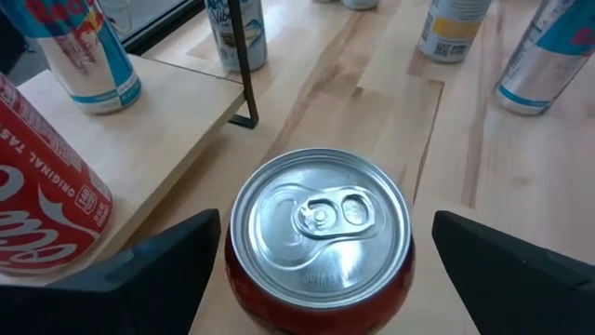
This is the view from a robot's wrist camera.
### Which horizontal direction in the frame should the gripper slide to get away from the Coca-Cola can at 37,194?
Right.

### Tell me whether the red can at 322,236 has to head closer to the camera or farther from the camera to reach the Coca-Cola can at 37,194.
Farther.

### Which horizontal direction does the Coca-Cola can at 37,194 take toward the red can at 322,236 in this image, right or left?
Right.

